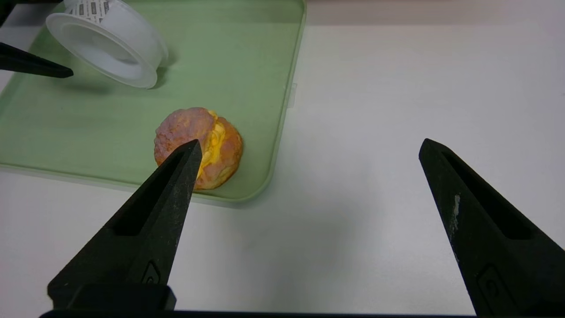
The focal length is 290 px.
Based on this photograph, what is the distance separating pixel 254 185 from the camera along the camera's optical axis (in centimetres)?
27.0

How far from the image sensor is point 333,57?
12.28 inches

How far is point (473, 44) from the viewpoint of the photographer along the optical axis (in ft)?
0.945

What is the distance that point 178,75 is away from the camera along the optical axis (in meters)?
0.338

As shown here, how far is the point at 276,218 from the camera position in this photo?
10.14 inches

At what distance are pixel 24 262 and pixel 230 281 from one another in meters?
0.219

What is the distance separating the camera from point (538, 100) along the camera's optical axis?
0.256 metres

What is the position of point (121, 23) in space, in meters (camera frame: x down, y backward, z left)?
(-0.127, -0.262, 0.151)

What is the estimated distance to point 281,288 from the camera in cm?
23.5

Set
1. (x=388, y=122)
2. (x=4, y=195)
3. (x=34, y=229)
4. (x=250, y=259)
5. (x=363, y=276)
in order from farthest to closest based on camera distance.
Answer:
(x=4, y=195) > (x=34, y=229) > (x=388, y=122) > (x=250, y=259) > (x=363, y=276)

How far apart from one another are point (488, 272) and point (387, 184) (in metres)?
0.185

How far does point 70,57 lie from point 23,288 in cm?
28.8

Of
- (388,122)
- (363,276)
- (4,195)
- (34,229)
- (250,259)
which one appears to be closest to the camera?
(363,276)

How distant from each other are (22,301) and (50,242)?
0.055 meters

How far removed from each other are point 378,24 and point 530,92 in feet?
0.527

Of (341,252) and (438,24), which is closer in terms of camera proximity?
(341,252)

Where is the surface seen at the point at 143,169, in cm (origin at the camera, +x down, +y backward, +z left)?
(0.9, -29.8, 14.8)

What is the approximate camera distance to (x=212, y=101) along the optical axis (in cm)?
31.5

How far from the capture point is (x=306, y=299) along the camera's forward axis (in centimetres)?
22.9

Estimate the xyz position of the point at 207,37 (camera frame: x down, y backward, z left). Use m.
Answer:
(-0.152, -0.352, 0.096)

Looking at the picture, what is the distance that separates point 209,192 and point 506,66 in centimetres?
31.1

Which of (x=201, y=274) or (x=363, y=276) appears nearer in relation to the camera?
(x=363, y=276)

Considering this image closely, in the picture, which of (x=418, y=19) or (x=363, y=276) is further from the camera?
(x=418, y=19)
